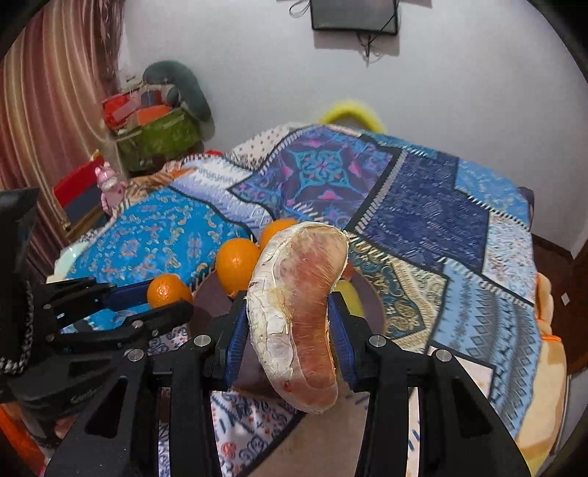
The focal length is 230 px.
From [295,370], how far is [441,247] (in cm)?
28.9

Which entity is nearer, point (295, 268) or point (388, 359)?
point (388, 359)

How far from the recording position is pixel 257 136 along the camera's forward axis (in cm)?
43.0

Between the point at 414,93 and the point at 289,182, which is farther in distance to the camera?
the point at 414,93

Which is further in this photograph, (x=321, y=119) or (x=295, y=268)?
(x=321, y=119)

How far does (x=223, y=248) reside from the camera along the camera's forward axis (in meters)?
0.22

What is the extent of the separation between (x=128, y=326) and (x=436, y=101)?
4.202 ft

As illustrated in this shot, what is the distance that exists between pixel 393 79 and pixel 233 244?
1.12m

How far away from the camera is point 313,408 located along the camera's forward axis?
0.09 m

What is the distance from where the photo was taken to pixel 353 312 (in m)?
0.18

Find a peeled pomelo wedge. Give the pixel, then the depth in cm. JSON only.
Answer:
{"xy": [300, 308], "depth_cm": 10.9}

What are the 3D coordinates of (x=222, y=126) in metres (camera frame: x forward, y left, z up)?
(1.320, 0.427, 0.778)

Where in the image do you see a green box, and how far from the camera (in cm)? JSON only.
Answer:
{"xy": [158, 137], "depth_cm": 107.5}

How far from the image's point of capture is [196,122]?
1.29 m

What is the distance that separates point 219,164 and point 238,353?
39.2cm

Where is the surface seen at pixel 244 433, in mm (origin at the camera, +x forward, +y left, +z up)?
(138, 36, -158)

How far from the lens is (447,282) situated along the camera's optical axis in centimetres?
23.9

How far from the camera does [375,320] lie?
19.9 cm

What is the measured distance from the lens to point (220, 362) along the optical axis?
0.07 m
